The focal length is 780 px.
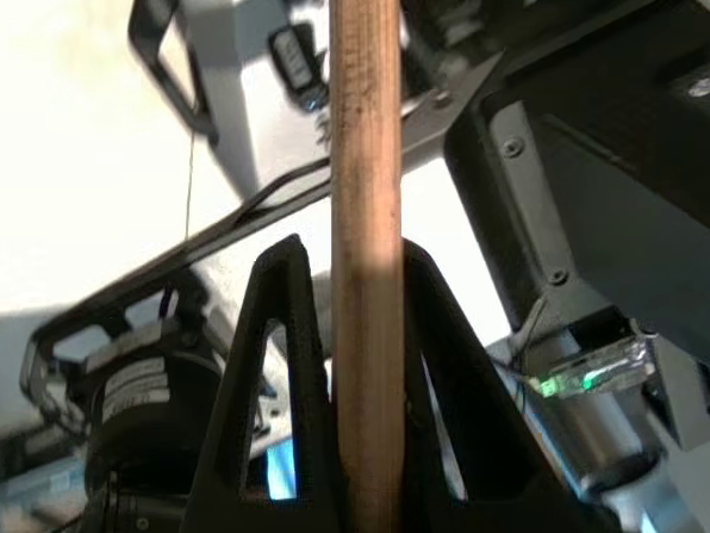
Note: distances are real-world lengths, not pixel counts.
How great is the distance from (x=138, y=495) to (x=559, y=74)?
0.29 meters

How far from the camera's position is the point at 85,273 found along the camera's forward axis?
3.853 ft

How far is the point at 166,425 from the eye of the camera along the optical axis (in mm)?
384

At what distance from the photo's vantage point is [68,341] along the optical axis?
17.53 inches

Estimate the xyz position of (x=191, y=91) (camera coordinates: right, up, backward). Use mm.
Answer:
(-164, 173, -763)

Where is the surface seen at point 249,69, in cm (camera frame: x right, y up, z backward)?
(-9.5, 17.4, -68.8)

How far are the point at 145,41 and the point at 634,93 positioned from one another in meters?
0.52

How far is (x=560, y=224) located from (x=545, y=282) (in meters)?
0.04

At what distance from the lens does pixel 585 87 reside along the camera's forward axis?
1.234 feet

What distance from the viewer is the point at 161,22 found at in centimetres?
72.1

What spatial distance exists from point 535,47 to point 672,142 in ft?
0.42

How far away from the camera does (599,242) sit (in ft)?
1.29

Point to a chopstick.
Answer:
(366, 98)

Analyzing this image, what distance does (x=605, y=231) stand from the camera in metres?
0.38

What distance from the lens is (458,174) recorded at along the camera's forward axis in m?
0.43
